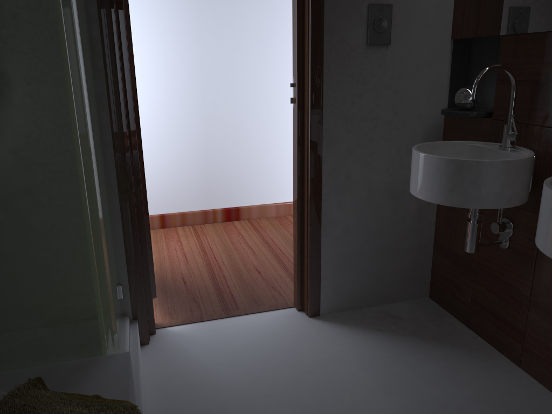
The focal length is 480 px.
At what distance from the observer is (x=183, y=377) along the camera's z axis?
1885mm

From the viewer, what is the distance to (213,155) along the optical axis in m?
3.57

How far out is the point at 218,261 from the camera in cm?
298

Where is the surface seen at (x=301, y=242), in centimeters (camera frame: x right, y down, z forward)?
(12, 17, 228)

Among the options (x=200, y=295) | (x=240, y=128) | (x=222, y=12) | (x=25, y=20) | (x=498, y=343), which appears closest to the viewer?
(x=25, y=20)

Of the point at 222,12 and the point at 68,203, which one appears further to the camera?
the point at 222,12

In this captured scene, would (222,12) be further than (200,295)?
Yes

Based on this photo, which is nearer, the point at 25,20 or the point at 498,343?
the point at 25,20

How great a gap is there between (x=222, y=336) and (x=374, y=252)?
82 centimetres

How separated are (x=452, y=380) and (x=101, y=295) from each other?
1357 millimetres

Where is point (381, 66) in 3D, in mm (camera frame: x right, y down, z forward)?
(456, -610, 2067)

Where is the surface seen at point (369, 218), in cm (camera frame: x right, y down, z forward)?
(44, 5, 226)

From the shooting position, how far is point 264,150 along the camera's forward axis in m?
3.67

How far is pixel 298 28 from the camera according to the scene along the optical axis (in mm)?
1998

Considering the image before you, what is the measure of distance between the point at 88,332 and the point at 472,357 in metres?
1.53

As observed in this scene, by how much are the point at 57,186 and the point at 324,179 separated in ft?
4.10

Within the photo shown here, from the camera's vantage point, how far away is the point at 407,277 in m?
2.42

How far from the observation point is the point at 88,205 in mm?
1157

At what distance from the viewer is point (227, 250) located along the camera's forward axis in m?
3.15

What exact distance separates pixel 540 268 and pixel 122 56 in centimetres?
176

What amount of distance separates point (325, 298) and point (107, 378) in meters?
1.32

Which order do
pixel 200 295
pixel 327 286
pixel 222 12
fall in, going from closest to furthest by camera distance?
pixel 327 286 → pixel 200 295 → pixel 222 12

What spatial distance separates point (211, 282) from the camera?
270 cm
